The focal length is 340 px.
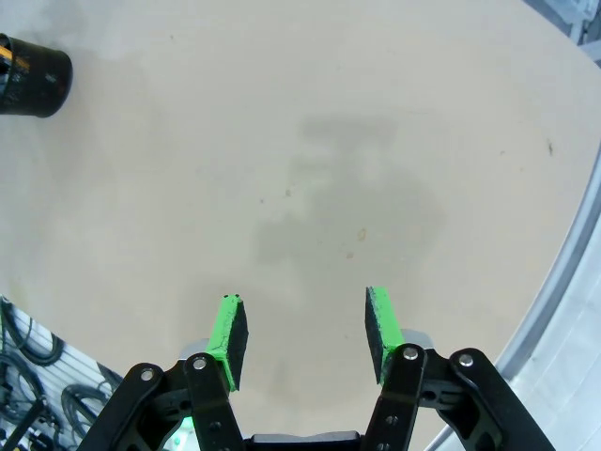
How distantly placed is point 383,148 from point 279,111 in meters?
0.099

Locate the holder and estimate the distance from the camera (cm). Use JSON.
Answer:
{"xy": [33, 76], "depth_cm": 22.8}

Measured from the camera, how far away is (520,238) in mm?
310

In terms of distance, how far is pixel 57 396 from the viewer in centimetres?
54.7

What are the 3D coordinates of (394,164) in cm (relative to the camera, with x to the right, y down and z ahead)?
(8.5, -6.1, 29.8)

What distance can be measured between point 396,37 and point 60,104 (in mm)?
355

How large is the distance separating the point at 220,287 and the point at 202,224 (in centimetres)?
6.6

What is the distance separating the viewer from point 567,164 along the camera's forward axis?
0.289 m

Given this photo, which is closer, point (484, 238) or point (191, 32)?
point (191, 32)

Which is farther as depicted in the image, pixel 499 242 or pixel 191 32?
pixel 499 242

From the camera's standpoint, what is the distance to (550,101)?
275 millimetres

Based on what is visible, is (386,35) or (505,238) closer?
(386,35)

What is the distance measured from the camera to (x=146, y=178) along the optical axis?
0.307 metres

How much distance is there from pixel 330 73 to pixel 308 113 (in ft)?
0.136

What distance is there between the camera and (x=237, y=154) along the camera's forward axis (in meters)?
0.300

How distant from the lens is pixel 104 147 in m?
0.301

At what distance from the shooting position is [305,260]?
0.321 metres

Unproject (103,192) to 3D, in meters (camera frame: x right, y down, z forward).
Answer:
(-0.205, -0.042, 0.311)
